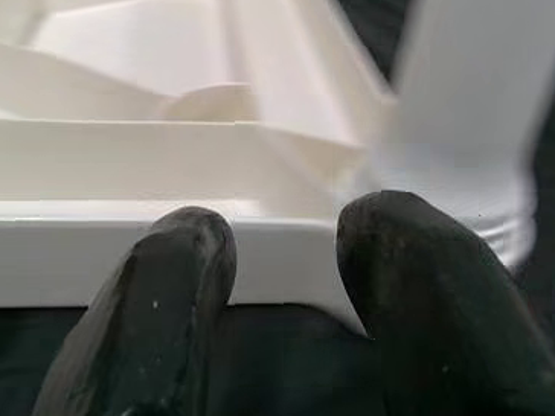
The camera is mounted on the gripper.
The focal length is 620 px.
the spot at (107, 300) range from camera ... 2.6 in.
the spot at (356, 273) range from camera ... 3.8 in.
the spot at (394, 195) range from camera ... 3.8 in.
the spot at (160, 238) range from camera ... 3.1 in.
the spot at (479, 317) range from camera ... 2.5 in.
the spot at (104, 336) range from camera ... 2.4 in.
